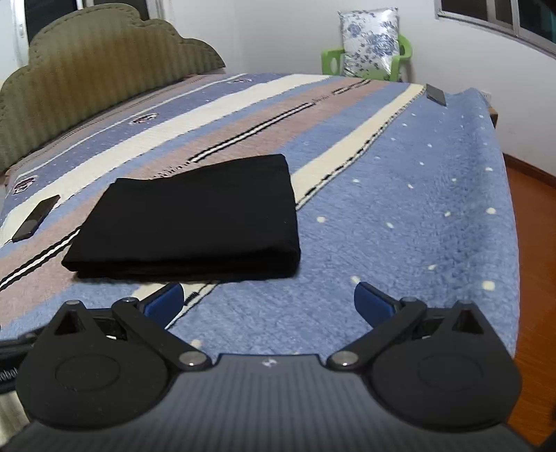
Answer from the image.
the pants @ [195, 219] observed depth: 10.4 in
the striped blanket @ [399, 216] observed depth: 10.9 in
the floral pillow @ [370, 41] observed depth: 47.2 in
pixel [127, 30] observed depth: 46.8 in
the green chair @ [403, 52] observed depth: 47.1 in
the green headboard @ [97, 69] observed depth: 46.6 in
